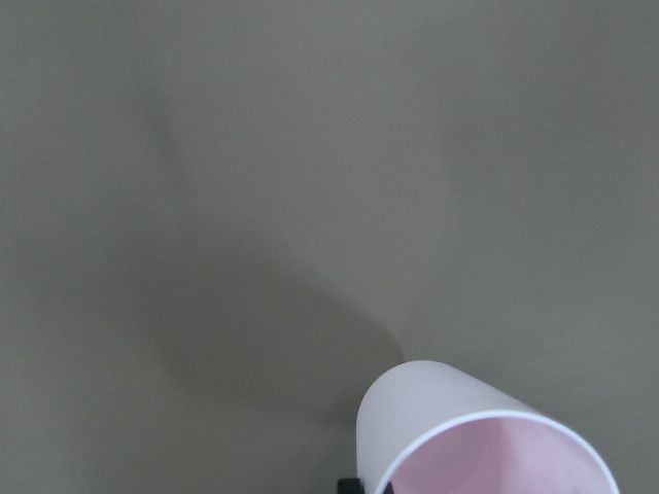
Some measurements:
### At what distance from the camera does the spot at pixel x=272, y=445 appear?
23.7 cm.

### At what distance from the camera does the spot at pixel x=531, y=30 appear?
23.5 cm.

### At what distance from the camera does the spot at pixel x=492, y=393 appear?
19.7 cm.

### At what distance from the camera does the spot at pixel x=444, y=289 appear?
24.0 cm.

### At what distance from the camera does the spot at pixel x=568, y=144 appear?
24.1 cm.

